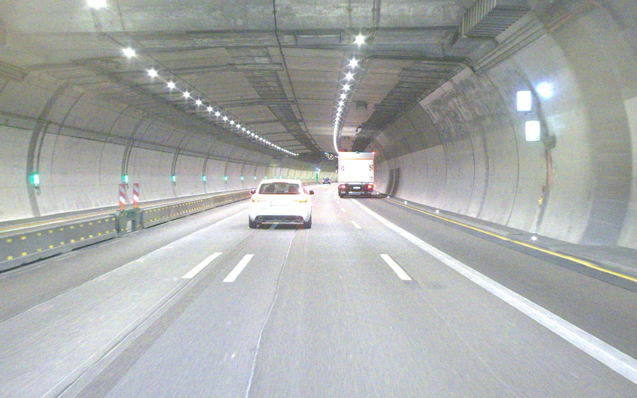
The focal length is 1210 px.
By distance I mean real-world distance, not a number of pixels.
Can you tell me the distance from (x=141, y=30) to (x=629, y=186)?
13.2 m

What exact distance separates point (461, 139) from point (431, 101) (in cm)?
337

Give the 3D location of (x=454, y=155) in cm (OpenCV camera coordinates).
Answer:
(624, -197, 5531)

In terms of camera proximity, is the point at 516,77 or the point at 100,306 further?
the point at 516,77

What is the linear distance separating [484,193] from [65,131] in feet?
51.4

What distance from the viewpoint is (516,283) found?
57.6 ft

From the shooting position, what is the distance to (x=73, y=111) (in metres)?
44.2

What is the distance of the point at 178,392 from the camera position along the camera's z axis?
28.1 feet

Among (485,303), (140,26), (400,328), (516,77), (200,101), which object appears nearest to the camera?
(400,328)

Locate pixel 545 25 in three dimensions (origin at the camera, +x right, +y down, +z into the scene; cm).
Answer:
(491, -373, 2611)

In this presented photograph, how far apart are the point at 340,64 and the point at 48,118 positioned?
1007 centimetres

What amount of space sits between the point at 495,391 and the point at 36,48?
26.0 metres

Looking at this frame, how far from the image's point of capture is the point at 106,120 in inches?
2003

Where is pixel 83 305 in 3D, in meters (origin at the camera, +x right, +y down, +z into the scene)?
(-2.76, 1.25, 14.25)

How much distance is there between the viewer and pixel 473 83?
1577 inches

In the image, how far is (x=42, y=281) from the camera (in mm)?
17210

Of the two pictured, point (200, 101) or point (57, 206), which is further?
point (200, 101)

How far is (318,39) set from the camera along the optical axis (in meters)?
35.0

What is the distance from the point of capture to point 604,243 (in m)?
25.1

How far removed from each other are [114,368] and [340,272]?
9.74m

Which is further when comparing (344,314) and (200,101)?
(200,101)

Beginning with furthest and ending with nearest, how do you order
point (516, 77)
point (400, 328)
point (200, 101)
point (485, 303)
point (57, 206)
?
1. point (200, 101)
2. point (57, 206)
3. point (516, 77)
4. point (485, 303)
5. point (400, 328)

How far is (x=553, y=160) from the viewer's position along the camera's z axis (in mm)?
31827
